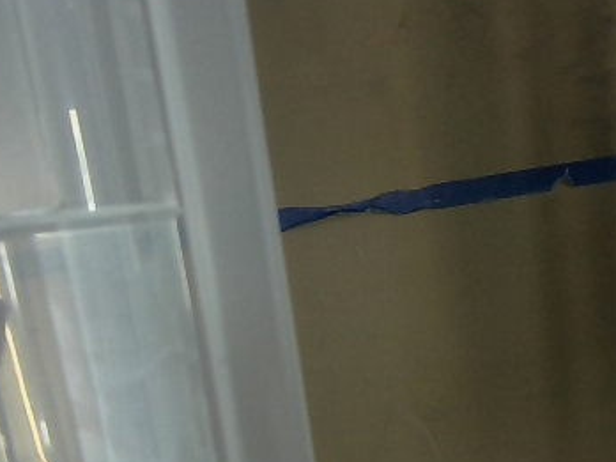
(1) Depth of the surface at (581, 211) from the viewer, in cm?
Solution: 31.8 centimetres from the camera.
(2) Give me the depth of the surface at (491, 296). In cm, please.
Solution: I'd estimate 32.7 centimetres.
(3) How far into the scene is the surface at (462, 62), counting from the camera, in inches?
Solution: About 12.1 inches.
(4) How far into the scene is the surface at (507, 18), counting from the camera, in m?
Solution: Depth: 0.304 metres.
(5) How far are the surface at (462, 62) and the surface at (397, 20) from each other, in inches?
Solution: Looks like 1.2 inches.
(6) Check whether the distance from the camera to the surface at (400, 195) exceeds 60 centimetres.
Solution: No
